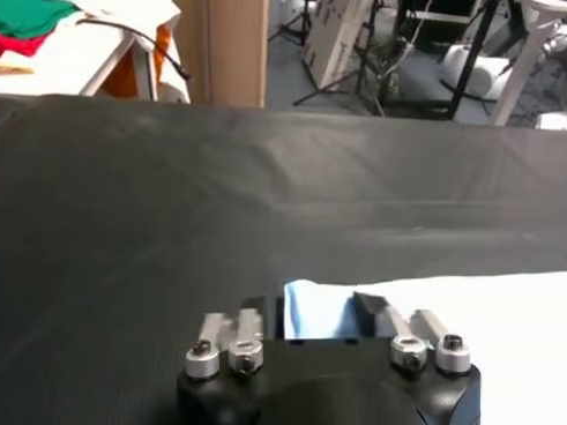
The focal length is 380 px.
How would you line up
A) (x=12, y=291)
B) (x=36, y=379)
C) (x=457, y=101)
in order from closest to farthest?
(x=36, y=379)
(x=12, y=291)
(x=457, y=101)

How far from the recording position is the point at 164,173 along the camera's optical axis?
0.314 m

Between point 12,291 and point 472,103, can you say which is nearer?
point 12,291

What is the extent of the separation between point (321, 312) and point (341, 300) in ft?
0.051

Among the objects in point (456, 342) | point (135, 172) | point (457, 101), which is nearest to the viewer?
point (456, 342)

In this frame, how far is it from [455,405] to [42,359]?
19.2 centimetres

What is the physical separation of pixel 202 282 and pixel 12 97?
310 mm

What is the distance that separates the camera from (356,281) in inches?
9.67

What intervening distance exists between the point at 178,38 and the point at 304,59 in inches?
59.85

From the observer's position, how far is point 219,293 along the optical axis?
23.1 centimetres

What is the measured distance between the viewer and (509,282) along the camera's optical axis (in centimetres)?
26.3

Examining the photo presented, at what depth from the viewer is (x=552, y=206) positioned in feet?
1.069

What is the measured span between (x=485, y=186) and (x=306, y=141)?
0.566 feet

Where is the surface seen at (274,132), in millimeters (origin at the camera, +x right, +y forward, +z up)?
(-9, 379, 80)

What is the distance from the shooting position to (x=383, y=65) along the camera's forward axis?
81.85 inches

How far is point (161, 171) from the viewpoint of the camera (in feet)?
1.035

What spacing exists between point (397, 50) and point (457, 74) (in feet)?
3.104

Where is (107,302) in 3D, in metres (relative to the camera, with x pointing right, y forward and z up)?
(-0.100, 0.220, -0.051)

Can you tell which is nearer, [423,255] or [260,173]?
[423,255]

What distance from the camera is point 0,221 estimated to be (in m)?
0.261

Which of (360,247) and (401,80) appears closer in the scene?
(360,247)

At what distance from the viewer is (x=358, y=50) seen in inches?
85.10

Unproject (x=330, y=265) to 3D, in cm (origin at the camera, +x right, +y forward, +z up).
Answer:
(3.2, 25.4, -3.5)
